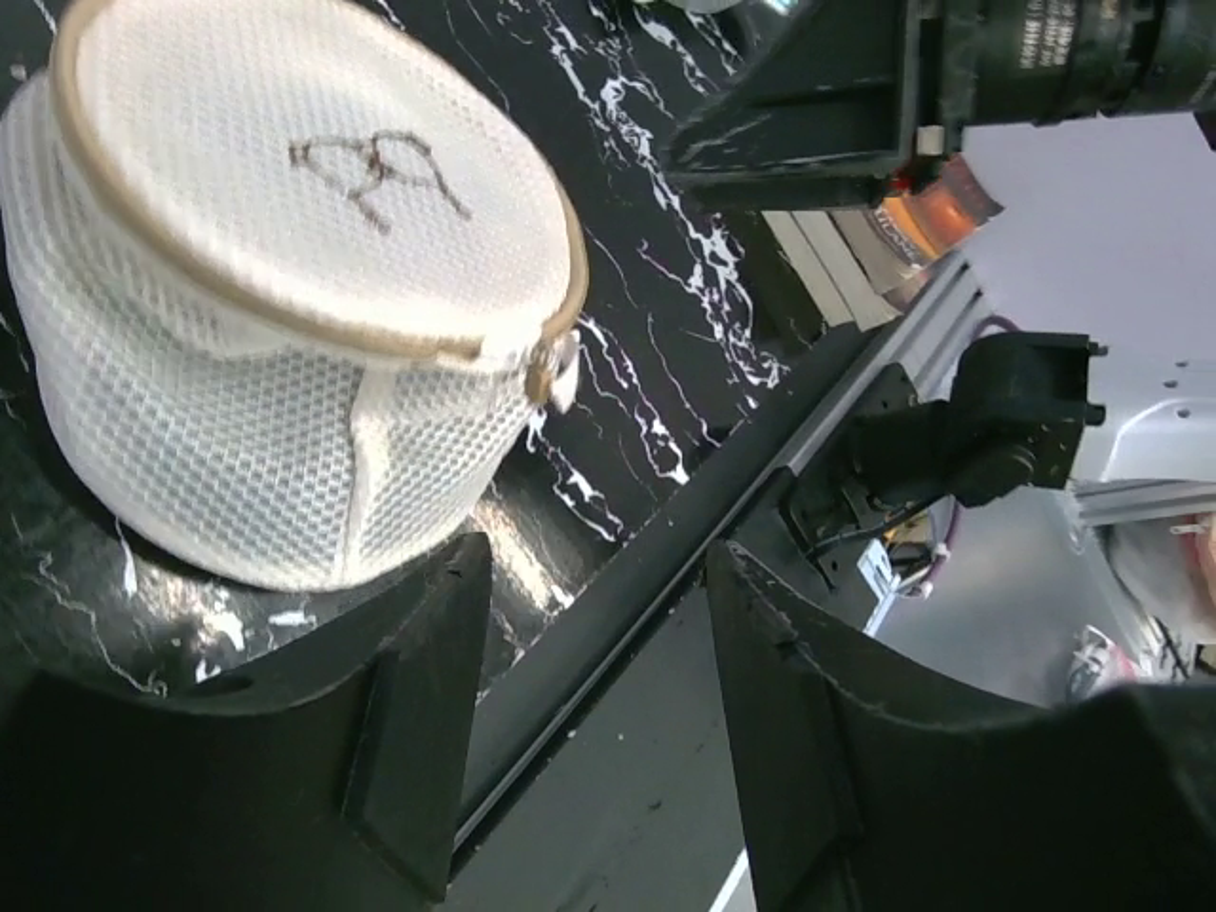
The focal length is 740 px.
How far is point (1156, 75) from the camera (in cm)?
23.6
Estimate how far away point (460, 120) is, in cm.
27.4
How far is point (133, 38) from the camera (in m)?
0.20
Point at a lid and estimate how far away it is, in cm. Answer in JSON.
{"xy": [293, 152], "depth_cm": 21.4}
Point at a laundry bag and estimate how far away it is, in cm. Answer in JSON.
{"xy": [297, 265], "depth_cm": 19.0}
